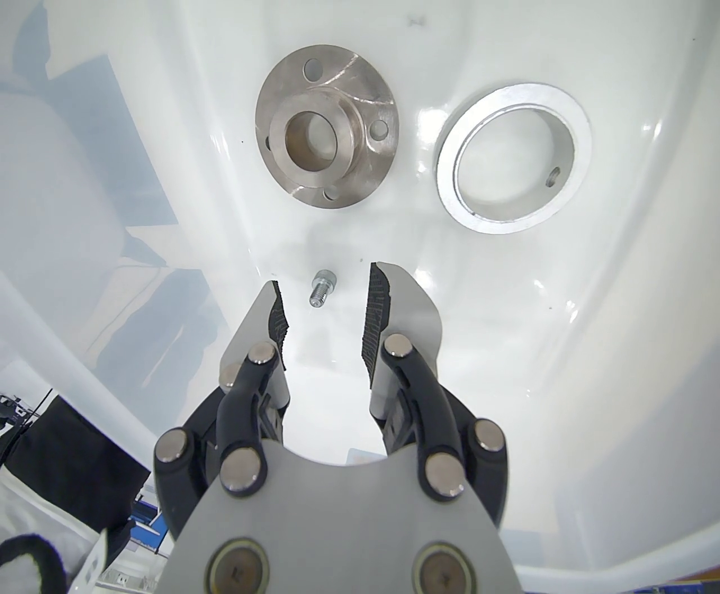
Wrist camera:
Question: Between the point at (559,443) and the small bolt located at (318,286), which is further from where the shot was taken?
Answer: the point at (559,443)

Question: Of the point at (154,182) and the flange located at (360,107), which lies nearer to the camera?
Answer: the flange located at (360,107)

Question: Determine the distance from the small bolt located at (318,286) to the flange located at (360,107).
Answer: 83 millimetres

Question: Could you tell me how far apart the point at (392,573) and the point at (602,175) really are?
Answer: 134 millimetres

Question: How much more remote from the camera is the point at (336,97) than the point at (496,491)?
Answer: 24 millimetres

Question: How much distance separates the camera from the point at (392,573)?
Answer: 44 millimetres

